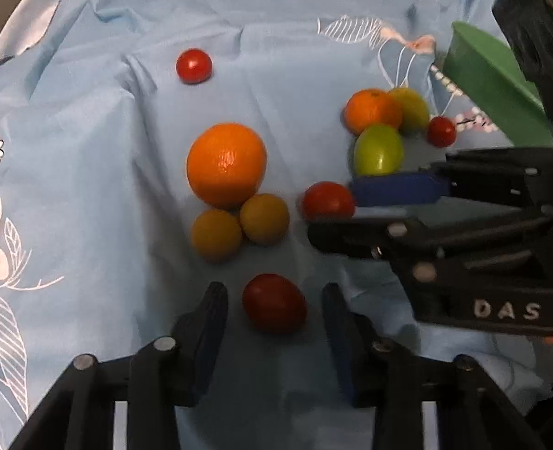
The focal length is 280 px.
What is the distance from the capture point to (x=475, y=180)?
11.6 cm

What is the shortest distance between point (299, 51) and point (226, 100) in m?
0.102

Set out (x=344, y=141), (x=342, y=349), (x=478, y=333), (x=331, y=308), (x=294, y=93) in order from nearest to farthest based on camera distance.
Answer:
(x=342, y=349), (x=331, y=308), (x=478, y=333), (x=344, y=141), (x=294, y=93)

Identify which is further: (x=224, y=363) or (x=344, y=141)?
(x=344, y=141)

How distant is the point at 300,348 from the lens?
122 millimetres

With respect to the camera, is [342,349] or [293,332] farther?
[293,332]

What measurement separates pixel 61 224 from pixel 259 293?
5.26 inches

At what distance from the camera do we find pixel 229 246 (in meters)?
0.135

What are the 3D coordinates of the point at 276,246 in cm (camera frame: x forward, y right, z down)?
(15.1, 0.0, 1.2)

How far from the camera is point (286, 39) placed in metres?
0.235

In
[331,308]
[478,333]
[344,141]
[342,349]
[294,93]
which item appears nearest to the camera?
[342,349]

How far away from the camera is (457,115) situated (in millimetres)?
204

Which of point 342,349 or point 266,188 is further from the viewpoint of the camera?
point 266,188

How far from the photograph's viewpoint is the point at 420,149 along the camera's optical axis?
20.0cm

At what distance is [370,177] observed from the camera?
153 mm

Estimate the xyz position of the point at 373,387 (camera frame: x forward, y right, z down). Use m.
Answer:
(0.061, 0.025, 0.042)

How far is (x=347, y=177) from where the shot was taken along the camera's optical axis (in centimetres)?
18.0

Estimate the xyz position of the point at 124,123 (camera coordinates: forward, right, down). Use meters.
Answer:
(0.148, -0.094, -0.062)

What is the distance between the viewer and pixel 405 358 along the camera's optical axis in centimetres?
6.7

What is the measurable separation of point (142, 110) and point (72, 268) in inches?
4.59

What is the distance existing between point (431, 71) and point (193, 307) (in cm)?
28.6

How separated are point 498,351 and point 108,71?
335 mm

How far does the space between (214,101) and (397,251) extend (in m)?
0.180
